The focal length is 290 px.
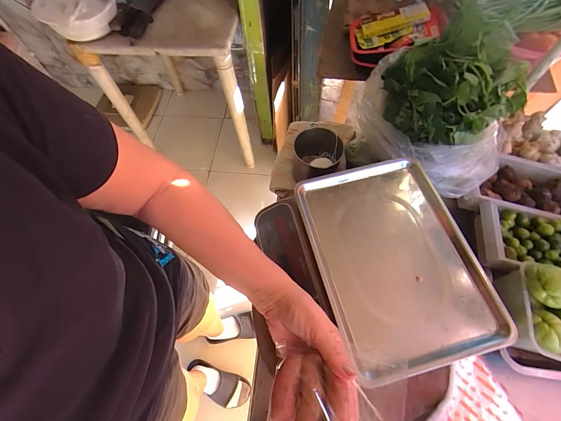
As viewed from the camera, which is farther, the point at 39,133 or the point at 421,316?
the point at 421,316

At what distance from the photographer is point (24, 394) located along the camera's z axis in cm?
17.2

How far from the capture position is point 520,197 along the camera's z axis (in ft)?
1.973

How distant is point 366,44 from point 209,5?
2.396 feet

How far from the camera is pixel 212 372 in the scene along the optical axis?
3.566 ft

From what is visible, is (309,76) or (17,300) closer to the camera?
(17,300)

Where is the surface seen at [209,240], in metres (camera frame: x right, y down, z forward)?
(-0.088, 0.037, 0.351)

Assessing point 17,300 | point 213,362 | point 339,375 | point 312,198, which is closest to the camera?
point 17,300

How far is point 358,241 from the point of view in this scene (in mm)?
472

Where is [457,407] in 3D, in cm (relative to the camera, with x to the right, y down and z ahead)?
(32.4, 35.9, 52.0)

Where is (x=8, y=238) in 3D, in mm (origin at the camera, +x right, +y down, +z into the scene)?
(-159, 17, 167)

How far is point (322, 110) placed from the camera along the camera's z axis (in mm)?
1778

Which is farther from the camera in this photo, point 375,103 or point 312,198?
point 375,103

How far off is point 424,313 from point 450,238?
133mm

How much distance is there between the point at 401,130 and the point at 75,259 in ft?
1.850

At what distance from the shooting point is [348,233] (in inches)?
18.80

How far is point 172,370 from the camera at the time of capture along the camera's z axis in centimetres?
54.1

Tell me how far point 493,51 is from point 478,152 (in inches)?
6.98

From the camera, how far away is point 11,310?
165 millimetres

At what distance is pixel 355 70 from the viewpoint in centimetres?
72.2

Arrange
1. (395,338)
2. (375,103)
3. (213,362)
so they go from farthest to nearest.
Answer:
(213,362) > (375,103) > (395,338)

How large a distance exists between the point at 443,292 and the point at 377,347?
0.434ft

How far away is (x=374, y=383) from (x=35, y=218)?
40.2 centimetres
